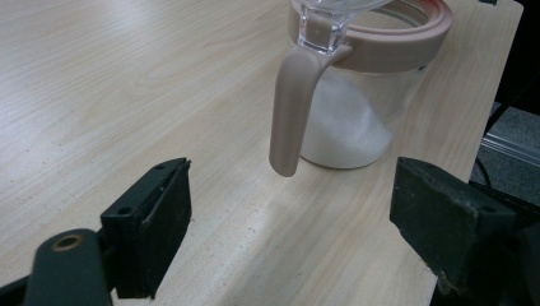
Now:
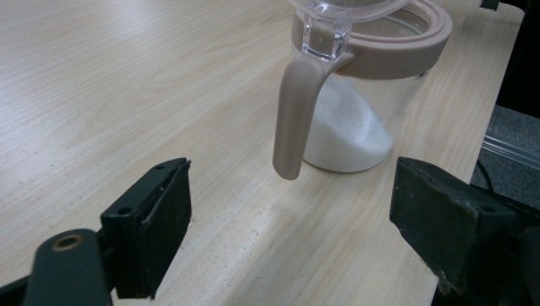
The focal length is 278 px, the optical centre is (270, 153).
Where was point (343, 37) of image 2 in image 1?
[340, 29]
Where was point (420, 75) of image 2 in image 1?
[420, 69]
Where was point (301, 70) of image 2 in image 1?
[297, 63]
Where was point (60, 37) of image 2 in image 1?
[53, 33]
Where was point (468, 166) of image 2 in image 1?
[466, 163]
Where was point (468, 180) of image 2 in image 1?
[467, 178]
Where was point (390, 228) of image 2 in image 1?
[389, 226]
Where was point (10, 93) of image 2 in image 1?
[1, 90]
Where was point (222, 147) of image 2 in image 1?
[218, 143]
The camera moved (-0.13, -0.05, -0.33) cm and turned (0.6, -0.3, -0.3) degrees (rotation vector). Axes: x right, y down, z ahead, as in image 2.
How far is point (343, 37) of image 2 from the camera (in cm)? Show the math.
In image 1: (340, 29)
Lens distortion: small
Corrected for the turn = (340, 29) rotated by (-0.6, 0.3, 0.3) degrees = (342, 33)
Shift in y = 33 - 37 = -4 px, too small to triangulate
Depth by eye ≈ 11.4 cm
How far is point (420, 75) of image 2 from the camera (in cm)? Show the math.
In image 1: (420, 69)
Lens distortion: small
Corrected for the turn = (420, 69) rotated by (-0.6, 0.3, 0.3) degrees = (422, 73)
Shift in x = 422 - 420 = 2 px, too small to triangulate
Depth by eye ≈ 13.8 cm
